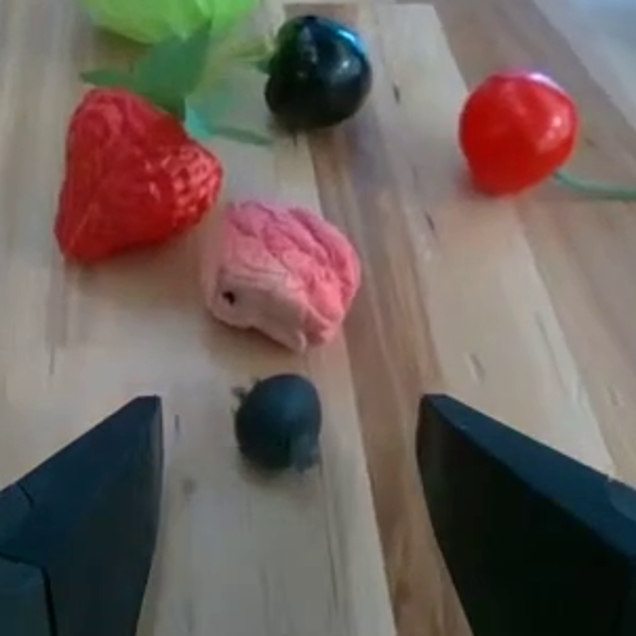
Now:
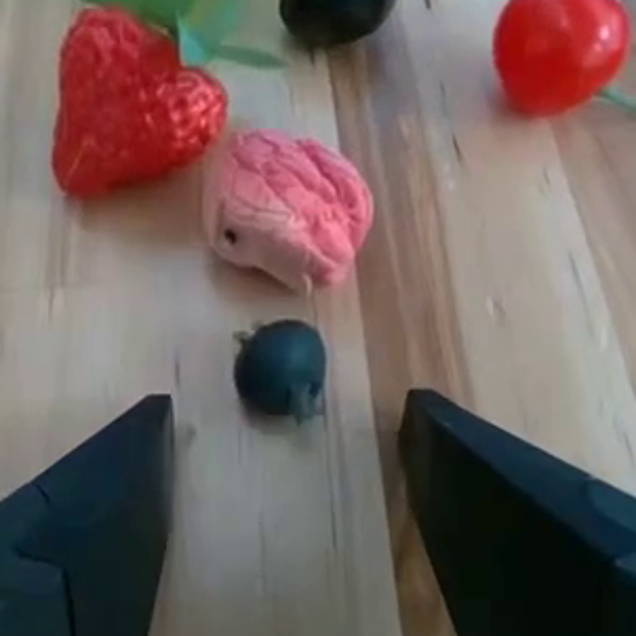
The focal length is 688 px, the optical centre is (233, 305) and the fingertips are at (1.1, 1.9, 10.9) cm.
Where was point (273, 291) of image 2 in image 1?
[269, 349]
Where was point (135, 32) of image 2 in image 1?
[143, 110]
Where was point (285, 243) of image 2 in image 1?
[283, 301]
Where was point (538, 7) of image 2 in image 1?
[497, 98]
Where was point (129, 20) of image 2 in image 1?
[137, 99]
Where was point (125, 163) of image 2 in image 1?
[128, 228]
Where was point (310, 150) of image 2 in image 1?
[303, 218]
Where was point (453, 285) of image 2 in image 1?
[434, 343]
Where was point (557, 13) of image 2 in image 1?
[514, 104]
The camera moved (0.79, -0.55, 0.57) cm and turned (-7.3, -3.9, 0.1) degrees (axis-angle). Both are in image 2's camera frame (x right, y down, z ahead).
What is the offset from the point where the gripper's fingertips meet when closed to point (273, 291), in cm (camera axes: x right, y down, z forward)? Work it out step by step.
Match in image 1: (269, 349)
Lens distortion: small
Without the rotation = (269, 349) rotated by (7.3, 3.9, -0.1) degrees = (316, 261)
Parallax in x = 316 - 273 = 43 px
Pixels from centre = 316 - 233 = 83 px
Depth = (focal length · move right - pixels from centre · move ahead) / parallax = (688 · 0.79 - 83 · 0.57) / 43 = (543.52 - 47.31) / 43 = 496.21 / 43 = 11.5 cm
Right of the camera = (x - centre x) · depth / focal length = (273 - 233) · 11.5 / 688 = 0.7 cm
Down from the camera = (y - centre y) · depth / focal length = (291 - 305) · 11.5 / 688 = -0.2 cm
From the fingertips = (right, down, depth) - fingertips = (0.7, -0.2, 11.5) - (1.1, 1.9, 10.9) = (-0.4, -2.1, 0.6) cm
Between the fingers? maybe
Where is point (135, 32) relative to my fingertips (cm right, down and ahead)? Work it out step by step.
Match in image 1: (143, 110)
Lens distortion: small
Without the rotation = (143, 110) rotated by (7.3, 3.9, -0.1) degrees = (187, 13)
Parallax in x = 187 - 135 = 52 px
Pixels from centre = 187 - 233 = -46 px
Depth = (focal length · move right - pixels from centre · move ahead) / parallax = (688 · 0.79 - (-46) · 0.57) / 52 = (543.52 - (-26.22)) / 52 = 569.74 / 52 = 11.0 cm
Right of the camera = (x - centre x) · depth / focal length = (135 - 233) · 11.0 / 688 = -1.6 cm
Down from the camera = (y - centre y) · depth / focal length = (32 - 305) · 11.0 / 688 = -4.4 cm
From the fingertips = (right, down, depth) - fingertips = (-1.6, -4.4, 11.0) - (1.1, 1.9, 10.9) = (-2.7, -6.3, 0.1) cm
Between the fingers? no
